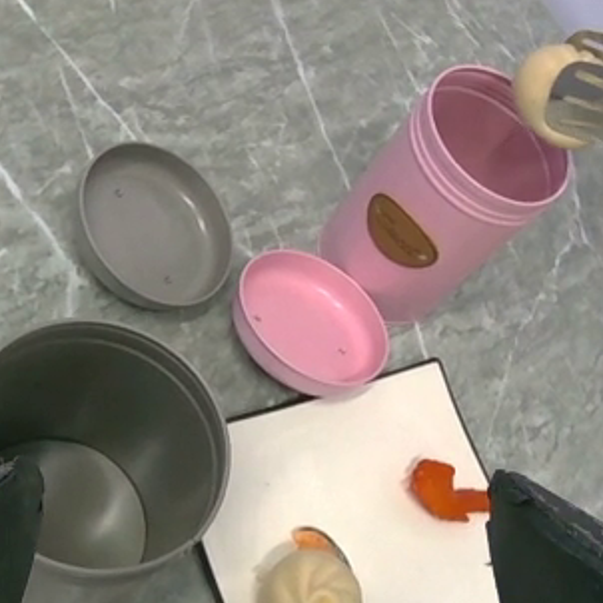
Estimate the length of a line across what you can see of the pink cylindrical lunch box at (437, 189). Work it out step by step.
Real span ~ 9.5 cm
Opposite edges: (389, 141), (496, 249)
Span in the image = sqrt((496 - 389)**2 + (249 - 141)**2) = 152 px
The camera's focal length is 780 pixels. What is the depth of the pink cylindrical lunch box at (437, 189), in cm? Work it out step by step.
Distance = focal length * real span / span in the image = 780 * 9.5 / 152 = 48.8 cm
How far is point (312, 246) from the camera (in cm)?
58.3
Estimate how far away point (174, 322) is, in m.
0.513
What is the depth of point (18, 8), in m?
0.560
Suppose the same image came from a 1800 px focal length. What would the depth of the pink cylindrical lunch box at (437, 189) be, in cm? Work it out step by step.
Distance = focal length * real span / span in the image = 1800 * 9.5 / 152 = 112.5 cm
